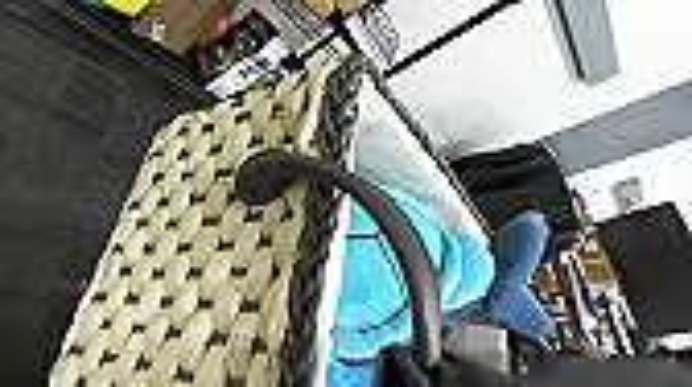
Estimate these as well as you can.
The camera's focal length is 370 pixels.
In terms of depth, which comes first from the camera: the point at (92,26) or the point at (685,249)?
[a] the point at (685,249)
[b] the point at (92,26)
b
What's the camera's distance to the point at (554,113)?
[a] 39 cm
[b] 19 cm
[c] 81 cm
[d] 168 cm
d
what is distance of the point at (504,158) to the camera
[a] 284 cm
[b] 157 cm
b
